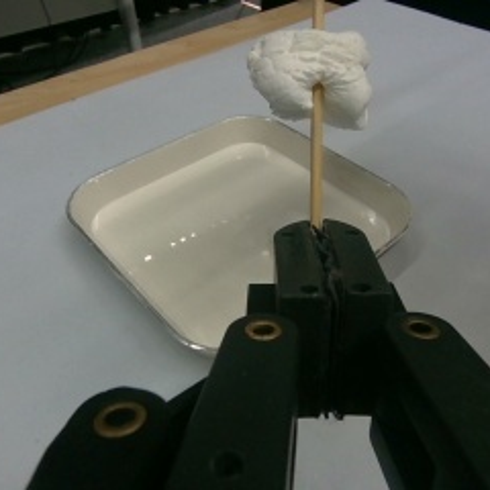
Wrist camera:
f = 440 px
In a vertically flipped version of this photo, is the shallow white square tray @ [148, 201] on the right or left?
Left.

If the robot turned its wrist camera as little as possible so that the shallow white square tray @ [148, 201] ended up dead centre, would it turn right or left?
Left.

